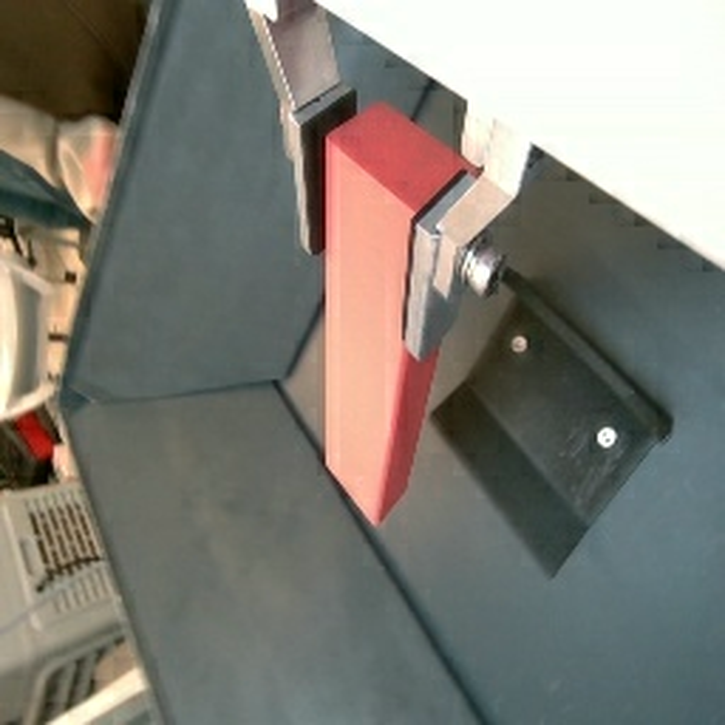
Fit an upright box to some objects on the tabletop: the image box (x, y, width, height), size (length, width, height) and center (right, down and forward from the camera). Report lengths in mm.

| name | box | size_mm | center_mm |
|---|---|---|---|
| black metal bracket | [433, 272, 238, 303] | [115, 105, 67] | [119, 30, 305] |

